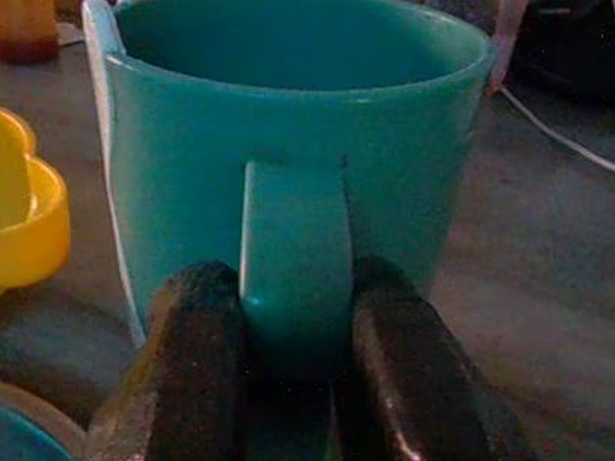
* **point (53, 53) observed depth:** 427 millimetres.
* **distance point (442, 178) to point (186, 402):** 73 millimetres.
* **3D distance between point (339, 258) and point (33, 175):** 127 millimetres.
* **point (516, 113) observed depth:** 398 millimetres.
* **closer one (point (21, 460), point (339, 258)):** Point (339, 258).
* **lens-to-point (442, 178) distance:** 118 millimetres.
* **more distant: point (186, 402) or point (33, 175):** Point (33, 175).
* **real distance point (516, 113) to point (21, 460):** 356 millimetres.
